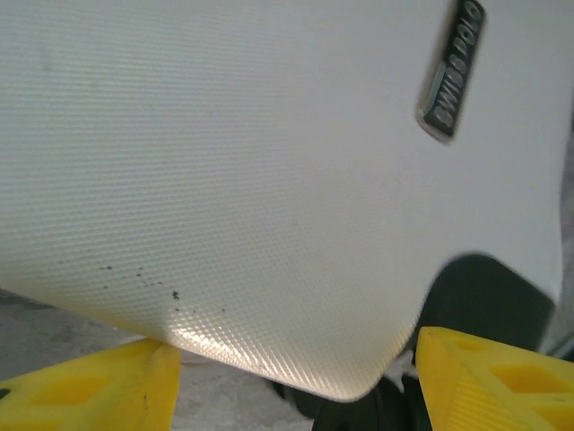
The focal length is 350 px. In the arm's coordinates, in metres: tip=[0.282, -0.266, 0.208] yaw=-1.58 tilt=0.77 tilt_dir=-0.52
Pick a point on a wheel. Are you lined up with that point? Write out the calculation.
Wheel: pixel (484, 296)
Where the gripper would land if lowered straight down: (281, 343)
Error right in the image ~ 0.088 m
Error up in the image ~ 0.012 m
Image right, in the arm's axes = (cos(yaw), sin(yaw)) = (cos(-1.58), sin(-1.58)) = (-0.009, -1.000)
Image up, in the arm's axes = (-sin(yaw), cos(yaw)) = (1.000, -0.009)
Move = error right * image right + error up * image up = 0.088 * (-0.009, -1.000) + 0.012 * (1.000, -0.009) = (0.011, -0.088) m
New position = tip + move = (0.282, -0.266) + (0.011, -0.088) = (0.293, -0.354) m
Length of the move = sqrt(0.011**2 + (-0.088)**2) = 0.089 m
Lined up (within 0.02 m)? 0.089 >= 0.02, so no
